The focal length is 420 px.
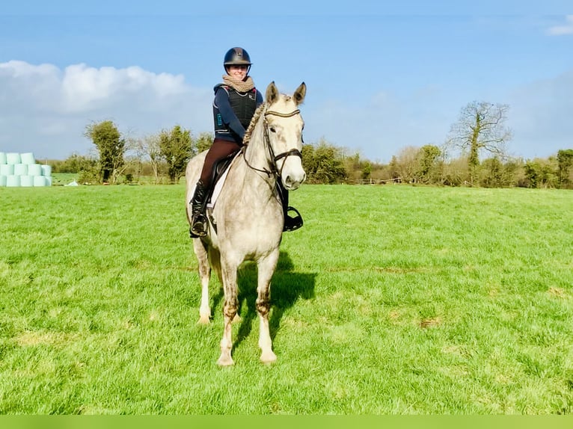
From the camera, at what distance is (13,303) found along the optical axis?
7.16 m

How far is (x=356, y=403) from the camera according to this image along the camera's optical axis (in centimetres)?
433

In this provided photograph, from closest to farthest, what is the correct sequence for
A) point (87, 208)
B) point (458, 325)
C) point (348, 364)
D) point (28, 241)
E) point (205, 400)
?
point (205, 400) < point (348, 364) < point (458, 325) < point (28, 241) < point (87, 208)

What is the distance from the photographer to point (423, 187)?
40.4 metres

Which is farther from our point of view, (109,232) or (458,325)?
(109,232)

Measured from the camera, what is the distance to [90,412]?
160 inches

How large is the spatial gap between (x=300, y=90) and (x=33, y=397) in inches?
173

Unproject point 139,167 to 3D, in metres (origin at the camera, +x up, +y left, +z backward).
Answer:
(5.62, 17.65, -49.88)

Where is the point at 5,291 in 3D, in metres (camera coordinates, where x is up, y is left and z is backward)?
(-1.47, 5.34, -7.89)

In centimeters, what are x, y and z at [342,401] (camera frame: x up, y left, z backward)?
(-198, -59, -439)

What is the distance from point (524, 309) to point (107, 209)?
57.8 feet

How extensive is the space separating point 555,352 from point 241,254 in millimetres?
4398

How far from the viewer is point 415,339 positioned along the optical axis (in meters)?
6.04

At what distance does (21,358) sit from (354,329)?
455 centimetres

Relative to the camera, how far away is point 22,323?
6285 mm

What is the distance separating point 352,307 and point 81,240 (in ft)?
31.4

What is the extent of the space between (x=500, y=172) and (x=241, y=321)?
47498mm

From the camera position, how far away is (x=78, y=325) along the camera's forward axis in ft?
20.7

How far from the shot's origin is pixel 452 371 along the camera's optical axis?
5.11 m

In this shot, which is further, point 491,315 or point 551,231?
point 551,231

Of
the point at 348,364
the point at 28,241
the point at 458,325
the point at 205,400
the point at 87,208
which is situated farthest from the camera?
the point at 87,208

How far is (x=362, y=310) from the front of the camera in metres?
7.44

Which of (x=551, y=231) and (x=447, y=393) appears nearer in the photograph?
(x=447, y=393)
